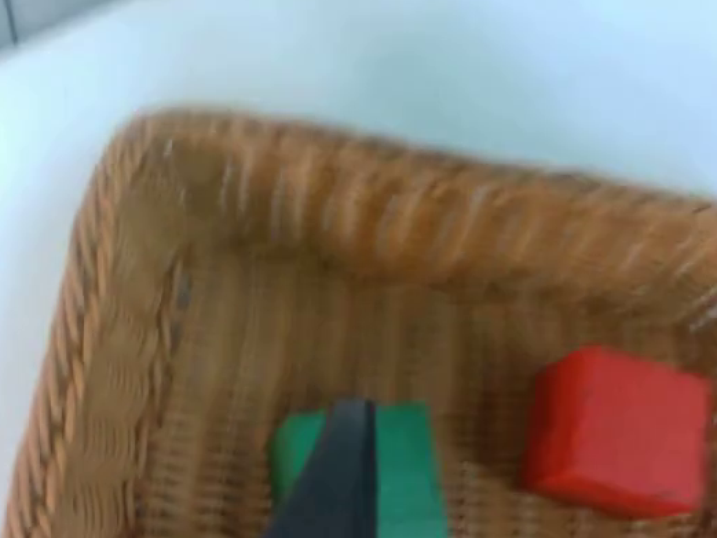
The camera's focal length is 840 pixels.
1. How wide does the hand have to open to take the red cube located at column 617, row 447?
around 6.5 centimetres
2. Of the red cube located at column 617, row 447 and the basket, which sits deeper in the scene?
the basket
